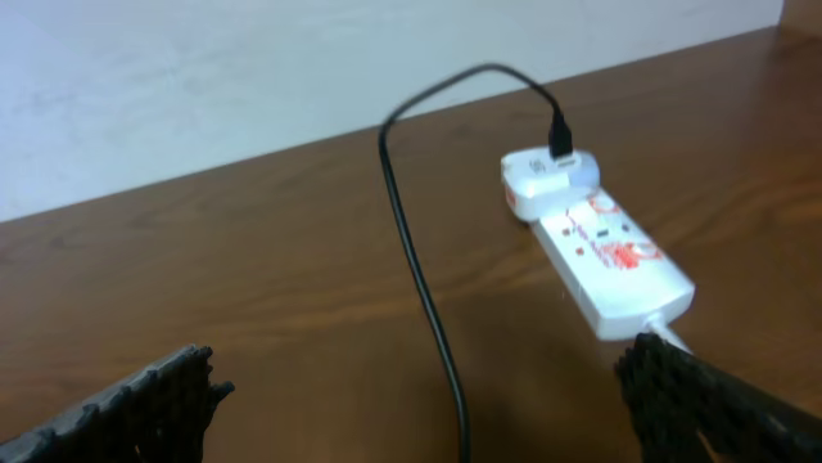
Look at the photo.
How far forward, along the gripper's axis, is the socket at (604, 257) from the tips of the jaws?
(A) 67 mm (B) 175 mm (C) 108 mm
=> B
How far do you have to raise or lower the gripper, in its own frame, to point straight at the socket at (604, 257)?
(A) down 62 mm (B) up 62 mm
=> A
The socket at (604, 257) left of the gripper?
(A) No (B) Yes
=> A
